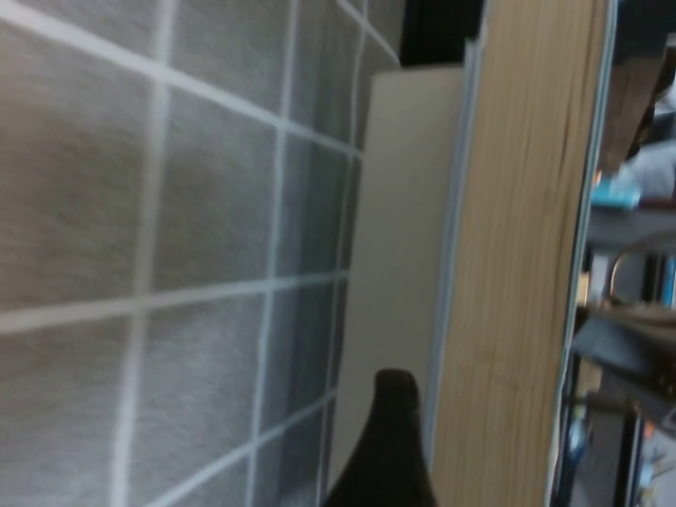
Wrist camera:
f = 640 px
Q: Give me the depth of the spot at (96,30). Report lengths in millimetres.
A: About 107 mm
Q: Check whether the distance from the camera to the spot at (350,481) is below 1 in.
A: No
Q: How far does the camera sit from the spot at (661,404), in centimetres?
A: About 35.5 cm
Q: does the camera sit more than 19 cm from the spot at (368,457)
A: No
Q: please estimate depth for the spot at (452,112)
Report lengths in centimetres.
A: About 18.9 cm
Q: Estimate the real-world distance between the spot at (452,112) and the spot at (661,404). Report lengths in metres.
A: About 0.252 m
